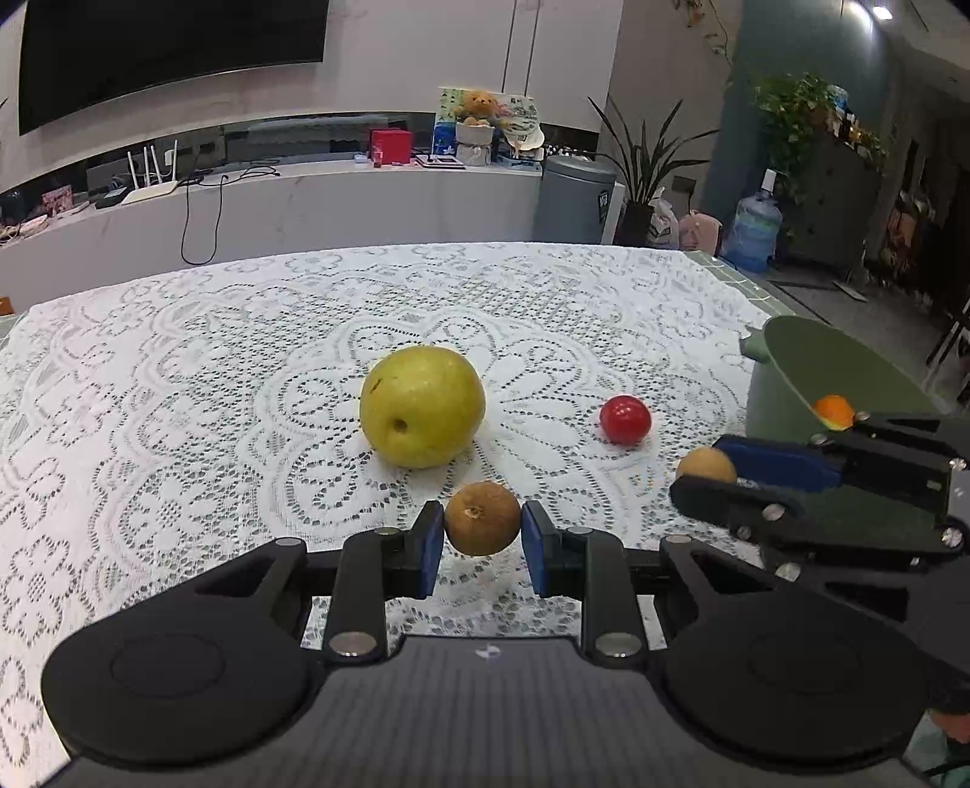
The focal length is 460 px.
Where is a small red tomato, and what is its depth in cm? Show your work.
Location: (625, 420)
Edges: (606, 440), (640, 401)
Apparent size = √((640 − 606)² + (440 − 401)²) = 52 px
True size ≈ 3.1 cm
Distance from the camera = focal length × true size ÷ apparent size = 460 × 3.1 ÷ 52 = 27.4 cm
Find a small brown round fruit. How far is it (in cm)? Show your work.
Location: (484, 519)
Edges: (481, 481), (485, 556)
Apparent size = √((485 − 481)² + (556 − 481)²) = 75 px
True size ≈ 2.4 cm
Distance from the camera = focal length × true size ÷ apparent size = 460 × 2.4 ÷ 75 = 14.7 cm
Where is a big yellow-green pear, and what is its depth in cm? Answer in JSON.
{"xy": [423, 407], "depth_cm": 20.0}
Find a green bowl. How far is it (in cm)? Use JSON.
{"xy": [789, 388], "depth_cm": 19.3}
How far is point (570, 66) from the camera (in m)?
1.46
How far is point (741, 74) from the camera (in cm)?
161.5
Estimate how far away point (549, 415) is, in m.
0.28
